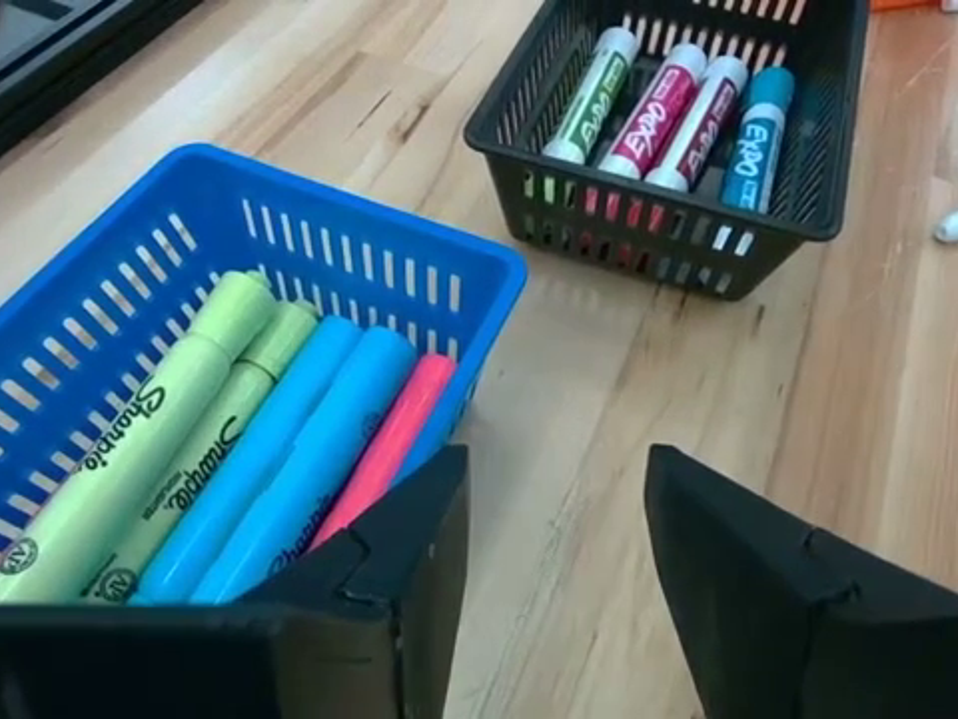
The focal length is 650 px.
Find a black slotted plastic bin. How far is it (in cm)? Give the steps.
Position in the image: (655, 232)
Edges: (474, 149), (851, 149)
Apparent size = 851 - 474 = 377 px
Physical size ≈ 11.7 cm
Distance from the camera = focal length * physical size / apparent size = 650 * 11.7 / 377 = 20.2 cm
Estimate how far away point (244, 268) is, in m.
0.213
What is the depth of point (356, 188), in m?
0.261
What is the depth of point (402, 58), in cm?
30.7
